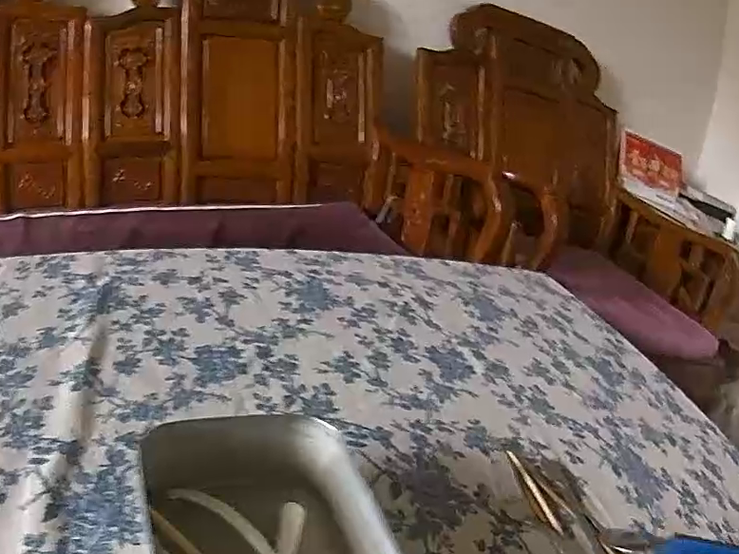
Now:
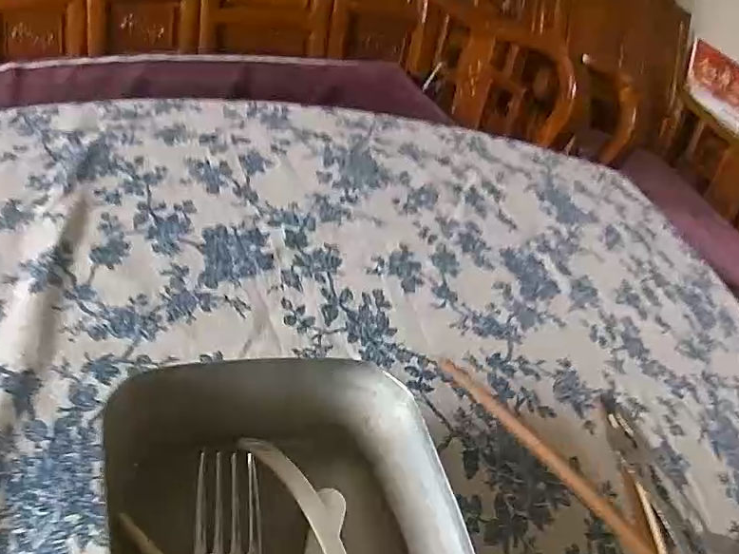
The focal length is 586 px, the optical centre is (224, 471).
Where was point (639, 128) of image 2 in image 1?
[565, 230]
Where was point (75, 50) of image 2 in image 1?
[74, 202]
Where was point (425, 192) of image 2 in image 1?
[365, 310]
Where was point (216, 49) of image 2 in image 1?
[196, 200]
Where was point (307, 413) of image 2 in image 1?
[274, 456]
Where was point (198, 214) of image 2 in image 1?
[190, 337]
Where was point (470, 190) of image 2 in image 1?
[404, 305]
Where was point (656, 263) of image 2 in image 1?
[570, 342]
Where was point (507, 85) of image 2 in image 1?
[446, 210]
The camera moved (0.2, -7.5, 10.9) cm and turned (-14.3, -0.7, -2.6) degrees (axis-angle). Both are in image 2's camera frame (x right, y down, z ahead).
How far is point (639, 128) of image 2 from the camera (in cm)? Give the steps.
Match in image 1: (565, 230)
Lens distortion: too large to triangulate
Depth: about 58.7 cm
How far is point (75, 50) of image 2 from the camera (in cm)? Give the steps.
Match in image 1: (74, 202)
Lens distortion: too large to triangulate
Depth: about 91.3 cm
